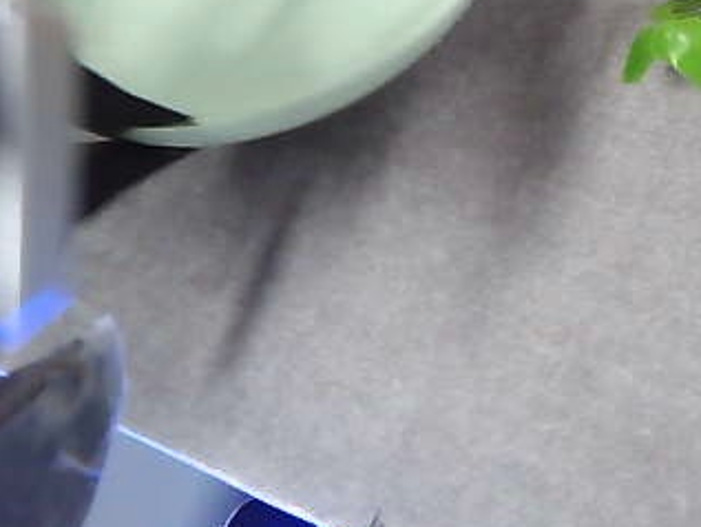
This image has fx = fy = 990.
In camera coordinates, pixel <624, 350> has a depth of 323 millimetres.
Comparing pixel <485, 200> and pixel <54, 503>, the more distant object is pixel <485, 200>.
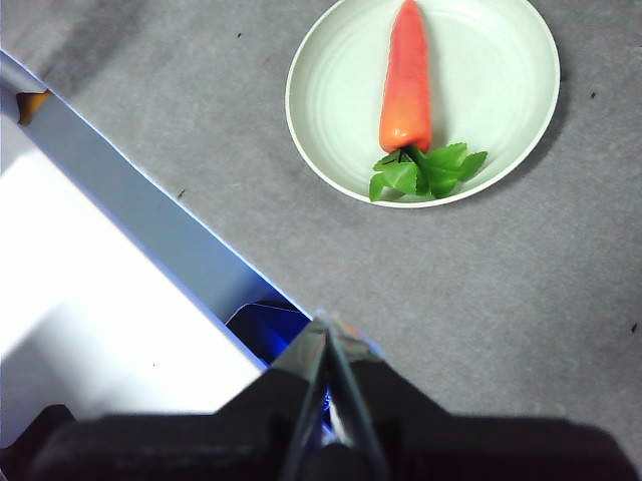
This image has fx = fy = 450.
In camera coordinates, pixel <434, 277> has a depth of 321 millimetres.
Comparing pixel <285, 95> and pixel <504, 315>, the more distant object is pixel <285, 95>.
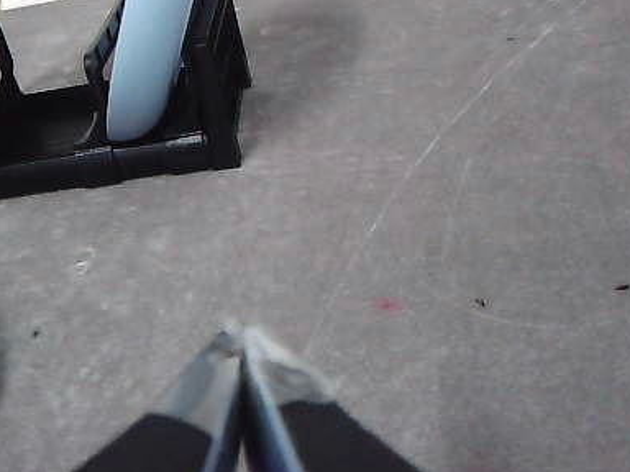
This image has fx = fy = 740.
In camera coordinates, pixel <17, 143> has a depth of 484 millimetres.
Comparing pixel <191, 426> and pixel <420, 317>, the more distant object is pixel <420, 317>.
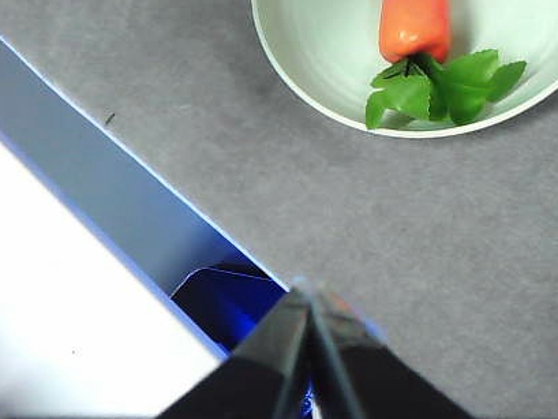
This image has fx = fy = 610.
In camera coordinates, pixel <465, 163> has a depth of 323 millimetres.
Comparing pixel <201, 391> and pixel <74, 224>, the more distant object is pixel <74, 224>.
